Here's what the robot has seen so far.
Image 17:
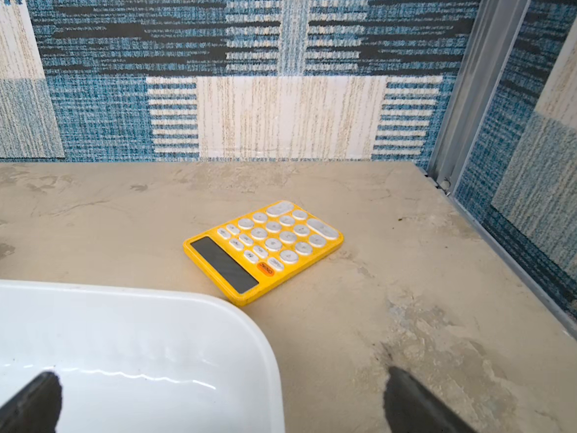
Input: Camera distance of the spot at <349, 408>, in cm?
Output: 22.0
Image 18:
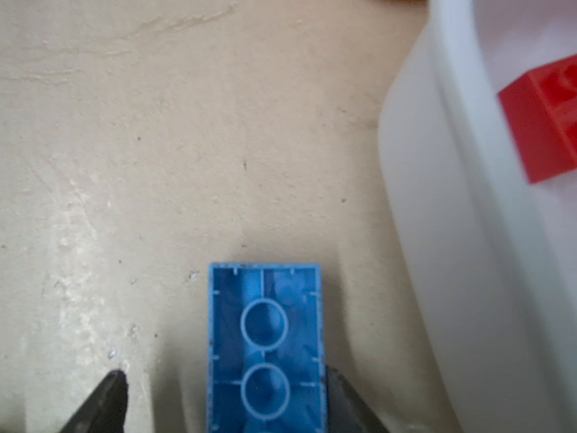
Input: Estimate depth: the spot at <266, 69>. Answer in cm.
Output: 13.2
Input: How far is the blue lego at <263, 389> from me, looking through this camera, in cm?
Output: 9.1
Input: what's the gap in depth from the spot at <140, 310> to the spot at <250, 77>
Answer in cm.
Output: 2.0
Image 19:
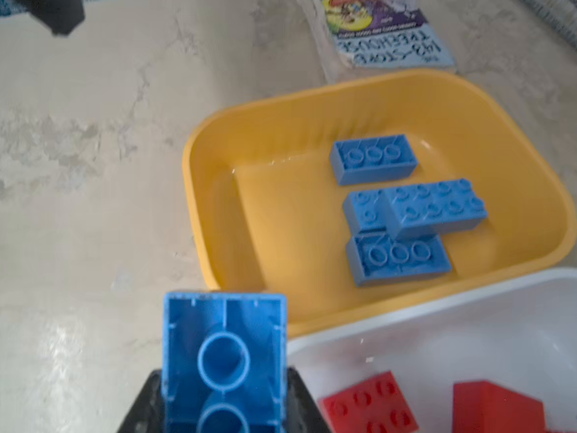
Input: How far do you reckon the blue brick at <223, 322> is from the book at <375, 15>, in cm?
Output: 40.4
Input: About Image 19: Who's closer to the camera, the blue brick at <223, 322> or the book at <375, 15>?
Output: blue brick
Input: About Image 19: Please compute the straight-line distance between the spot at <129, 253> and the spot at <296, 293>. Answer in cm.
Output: 13.8
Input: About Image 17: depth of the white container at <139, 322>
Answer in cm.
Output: 18.9
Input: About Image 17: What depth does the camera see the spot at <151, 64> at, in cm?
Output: 41.3
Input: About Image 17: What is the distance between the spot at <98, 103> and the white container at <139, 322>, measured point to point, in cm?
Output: 36.5
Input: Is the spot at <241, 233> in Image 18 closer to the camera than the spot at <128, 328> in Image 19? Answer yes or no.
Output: Yes
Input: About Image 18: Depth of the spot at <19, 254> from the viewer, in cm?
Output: 10.6
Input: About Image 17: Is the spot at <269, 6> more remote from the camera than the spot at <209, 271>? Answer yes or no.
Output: Yes
